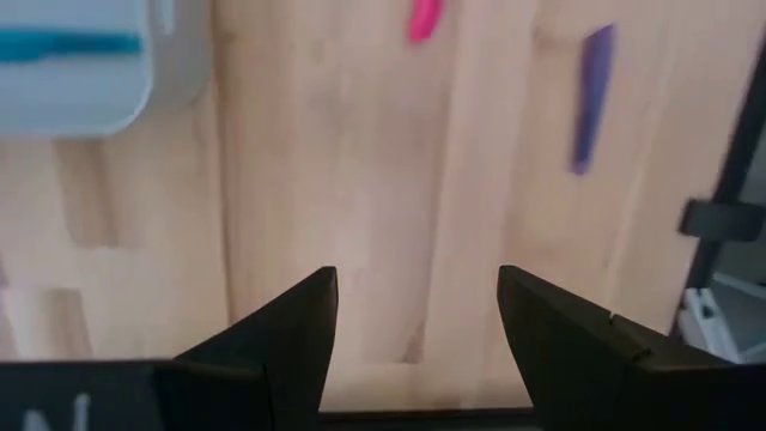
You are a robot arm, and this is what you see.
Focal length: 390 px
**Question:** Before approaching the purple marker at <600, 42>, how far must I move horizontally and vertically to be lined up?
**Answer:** 11.8 centimeters right and 7.6 centimeters up

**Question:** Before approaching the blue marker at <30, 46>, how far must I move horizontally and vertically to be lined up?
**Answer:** 19.8 centimeters left and 7.2 centimeters up

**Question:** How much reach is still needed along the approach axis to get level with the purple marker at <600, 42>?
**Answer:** 15.6 centimeters

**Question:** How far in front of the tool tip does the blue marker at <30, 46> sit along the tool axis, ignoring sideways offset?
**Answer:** 12.5 centimeters

